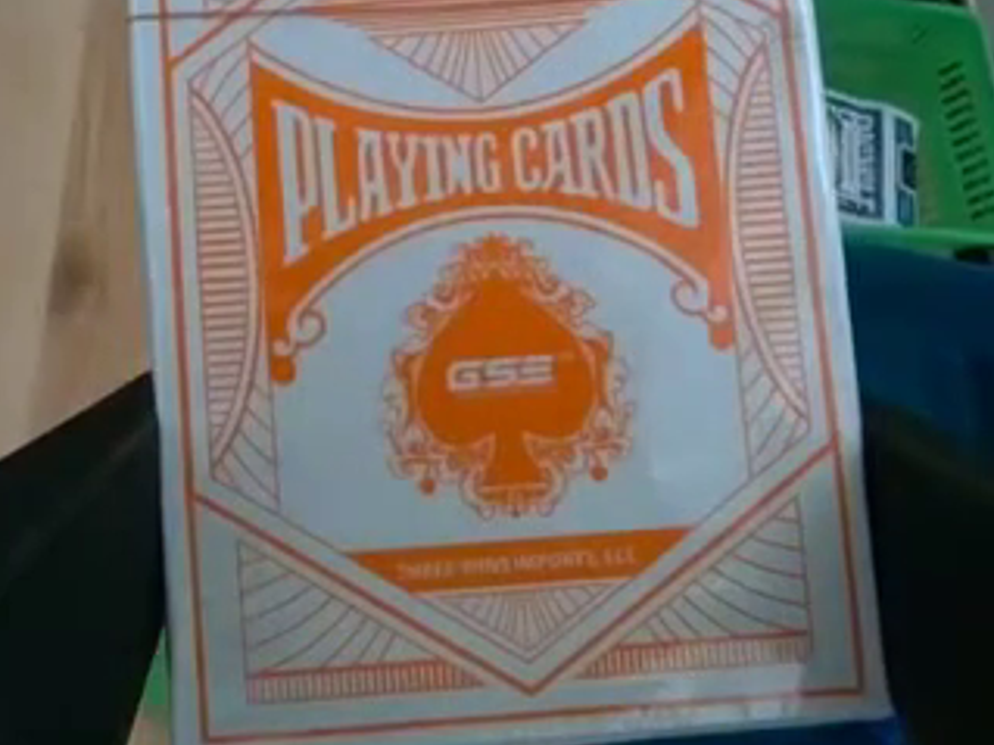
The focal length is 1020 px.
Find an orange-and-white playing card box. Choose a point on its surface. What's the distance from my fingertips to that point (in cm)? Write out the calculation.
Where the fingertips would meet: at (508, 420), depth ≈ 10.9 cm
Orange-and-white playing card box: at (503, 341), depth ≈ 9.0 cm
Forward = object depth − fingertip depth = 9.0 − 10.9 = -1.9 cm
Right of the fingertips ≈ -0.2 cm
Down from the fingertips ≈ -1.0 cm
Straight-line distance = √(forward² + right² + down²) = √((-1.9)² + (-0.2)² + (-1.0)²) = 2.2 cm
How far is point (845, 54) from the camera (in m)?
0.46
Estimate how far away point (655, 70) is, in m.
0.09
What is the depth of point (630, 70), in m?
0.09
